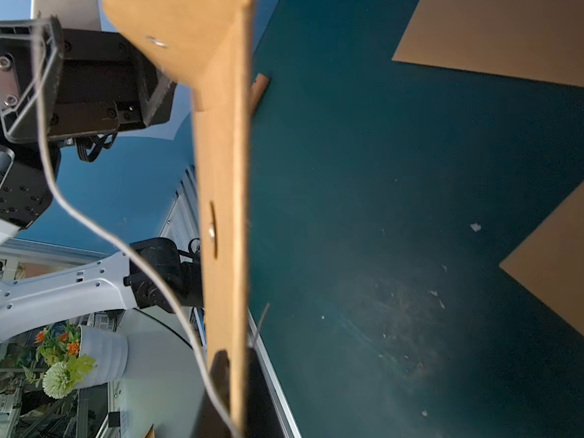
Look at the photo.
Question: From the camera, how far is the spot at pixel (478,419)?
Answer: 27.2cm

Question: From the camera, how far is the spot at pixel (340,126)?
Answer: 41.8cm

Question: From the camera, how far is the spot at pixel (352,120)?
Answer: 40.6cm

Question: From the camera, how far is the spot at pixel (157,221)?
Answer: 80.3cm

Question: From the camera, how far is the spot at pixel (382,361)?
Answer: 32.8cm

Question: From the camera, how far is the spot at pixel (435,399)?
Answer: 29.2cm

